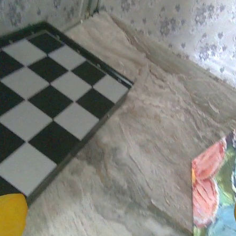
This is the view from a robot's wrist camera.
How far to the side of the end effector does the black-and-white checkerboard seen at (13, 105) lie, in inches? That's 5.2 in to the left.
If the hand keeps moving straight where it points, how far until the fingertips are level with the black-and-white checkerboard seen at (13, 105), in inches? 5.9 in in the pointing direction.
